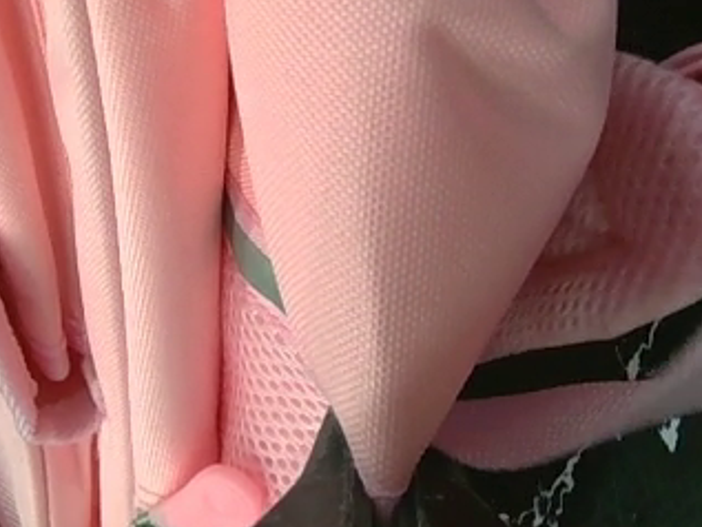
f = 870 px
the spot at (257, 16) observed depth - 11.2 centimeters
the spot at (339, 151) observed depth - 10.7 centimeters
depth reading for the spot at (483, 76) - 10.5 centimeters
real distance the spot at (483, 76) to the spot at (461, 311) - 3.0 centimeters
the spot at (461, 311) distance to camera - 11.1 centimeters
